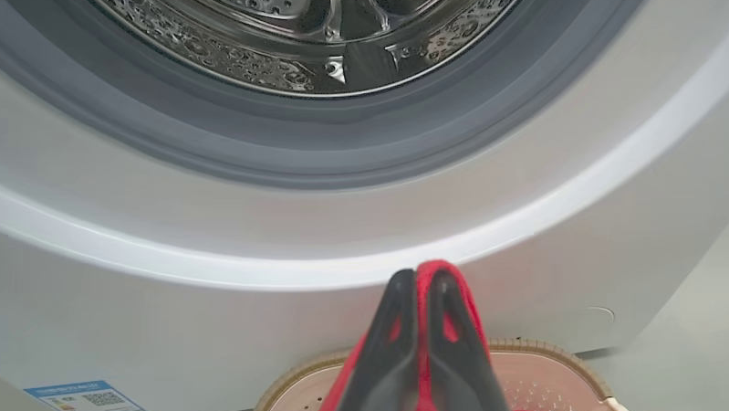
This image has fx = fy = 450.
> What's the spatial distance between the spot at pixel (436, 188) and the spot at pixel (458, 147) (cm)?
3.3
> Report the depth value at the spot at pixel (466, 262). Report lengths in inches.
11.7
